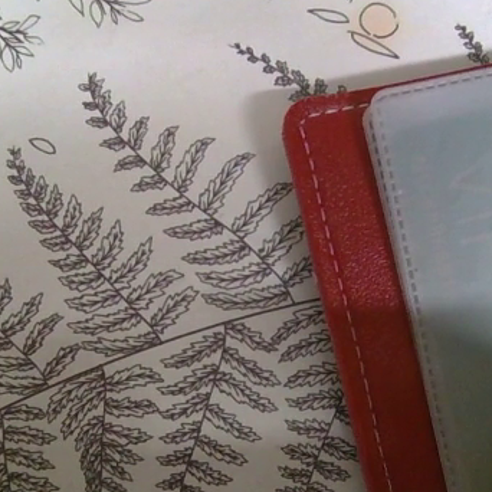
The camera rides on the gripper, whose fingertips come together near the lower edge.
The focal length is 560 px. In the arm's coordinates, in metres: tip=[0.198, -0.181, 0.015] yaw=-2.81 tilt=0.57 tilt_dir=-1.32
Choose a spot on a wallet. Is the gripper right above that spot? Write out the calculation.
Wallet: at (491, 209)
Spot straight below the gripper: (235, 465)
Offset right in the picture ~ 0.044 m
Offset up in the picture ~ 0.043 m
Picture right, in the arm's axes = (cos(yaw), sin(yaw)) = (cos(-2.81), sin(-2.81)) = (-0.946, -0.326)
Picture up, in the arm's axes = (-sin(yaw), cos(yaw)) = (0.326, -0.946)
Move = offset right * picture right + offset up * picture up = 0.044 * (-0.946, -0.326) + 0.043 * (0.326, -0.946) = (-0.028, -0.055) m
Goal = tip + move = (0.198, -0.181) + (-0.028, -0.055) = (0.170, -0.236) m
Length of the move = sqrt((-0.028)**2 + (-0.055)**2) = 0.062 m
Lined up (within 0.02 m)? 0.062 >= 0.02, so no
